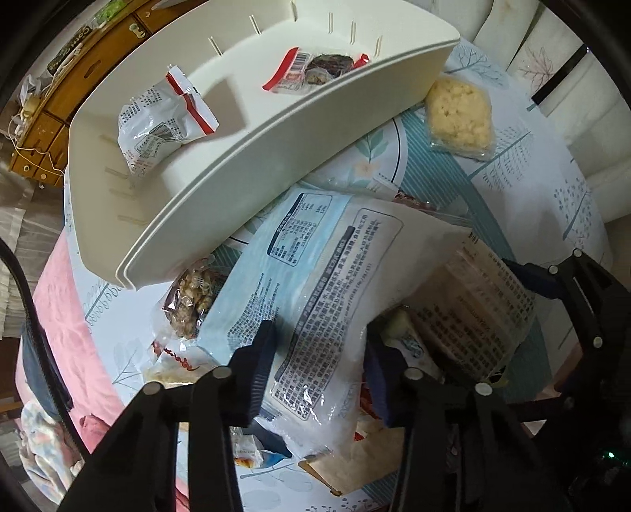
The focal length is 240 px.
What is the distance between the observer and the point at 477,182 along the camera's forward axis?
17.0 cm

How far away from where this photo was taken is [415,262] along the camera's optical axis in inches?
4.05

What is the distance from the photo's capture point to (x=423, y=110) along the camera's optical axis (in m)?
0.180

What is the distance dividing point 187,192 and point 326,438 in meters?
0.140

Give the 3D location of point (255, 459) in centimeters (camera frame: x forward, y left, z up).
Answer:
(14.1, 4.6, -15.0)

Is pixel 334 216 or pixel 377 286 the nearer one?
pixel 377 286

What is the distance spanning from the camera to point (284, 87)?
0.188 meters

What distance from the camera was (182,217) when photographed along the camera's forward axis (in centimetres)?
10.9

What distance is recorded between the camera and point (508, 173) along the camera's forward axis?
0.168 meters

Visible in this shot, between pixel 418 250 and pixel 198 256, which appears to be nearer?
pixel 418 250

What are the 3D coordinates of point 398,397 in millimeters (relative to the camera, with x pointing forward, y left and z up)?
(69, -28, -43)

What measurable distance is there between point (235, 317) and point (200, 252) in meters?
0.058

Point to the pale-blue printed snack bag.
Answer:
(316,276)

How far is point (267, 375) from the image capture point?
9.9 cm

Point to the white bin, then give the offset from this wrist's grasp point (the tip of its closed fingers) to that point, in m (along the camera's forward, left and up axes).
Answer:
(276,130), offset (-0.028, 0.018, 0.100)

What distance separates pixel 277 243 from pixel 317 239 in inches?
1.10

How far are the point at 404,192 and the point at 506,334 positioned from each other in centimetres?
12.9

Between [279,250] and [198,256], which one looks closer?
[279,250]

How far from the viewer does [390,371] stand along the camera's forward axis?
0.081 m
